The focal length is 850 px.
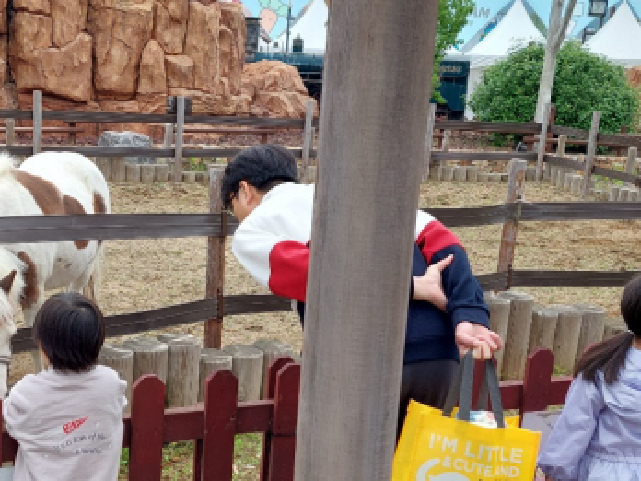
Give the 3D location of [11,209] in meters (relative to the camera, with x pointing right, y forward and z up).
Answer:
(-1.98, 5.31, 0.21)

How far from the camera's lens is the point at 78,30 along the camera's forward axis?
21644mm

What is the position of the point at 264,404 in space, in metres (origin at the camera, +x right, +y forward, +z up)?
(-0.19, 2.89, -0.56)

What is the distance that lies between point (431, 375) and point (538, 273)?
4.07 m

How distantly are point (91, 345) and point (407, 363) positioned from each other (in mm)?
892

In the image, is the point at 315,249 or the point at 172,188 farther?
the point at 172,188

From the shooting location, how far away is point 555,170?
17342 mm

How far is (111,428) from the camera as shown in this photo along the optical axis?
2423mm

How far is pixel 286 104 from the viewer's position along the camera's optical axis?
2562 cm

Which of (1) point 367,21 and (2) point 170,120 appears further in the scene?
(2) point 170,120

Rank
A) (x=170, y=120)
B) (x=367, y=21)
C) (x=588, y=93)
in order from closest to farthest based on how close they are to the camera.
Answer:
1. (x=367, y=21)
2. (x=170, y=120)
3. (x=588, y=93)

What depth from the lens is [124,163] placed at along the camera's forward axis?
1410 cm

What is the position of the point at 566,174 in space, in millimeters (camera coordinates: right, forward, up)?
(4549, 16773, 1214)

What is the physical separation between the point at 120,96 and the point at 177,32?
8.08ft

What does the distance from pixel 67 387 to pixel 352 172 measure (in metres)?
1.34

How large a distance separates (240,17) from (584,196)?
13.5 meters

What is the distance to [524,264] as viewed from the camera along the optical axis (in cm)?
956

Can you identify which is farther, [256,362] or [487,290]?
[487,290]

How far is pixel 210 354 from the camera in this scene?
458 centimetres

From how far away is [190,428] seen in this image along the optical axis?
277 cm

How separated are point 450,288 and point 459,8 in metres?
32.4

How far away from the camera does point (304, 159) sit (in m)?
14.9

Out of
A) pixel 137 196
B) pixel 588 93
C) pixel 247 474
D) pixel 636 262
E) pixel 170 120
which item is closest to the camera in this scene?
pixel 247 474
